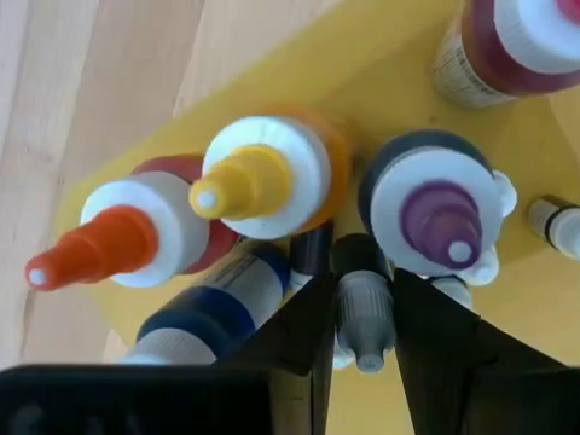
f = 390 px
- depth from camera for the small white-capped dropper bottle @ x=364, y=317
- 3.4 inches
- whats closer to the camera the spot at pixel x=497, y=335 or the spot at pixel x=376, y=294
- The spot at pixel x=497, y=335
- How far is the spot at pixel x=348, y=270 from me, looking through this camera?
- 4.1 inches
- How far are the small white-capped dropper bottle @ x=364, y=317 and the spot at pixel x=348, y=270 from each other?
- 0.7 inches
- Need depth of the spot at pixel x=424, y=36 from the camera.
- 6.1 inches
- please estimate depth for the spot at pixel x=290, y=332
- 2.7 inches
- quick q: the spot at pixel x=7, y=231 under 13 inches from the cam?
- Yes
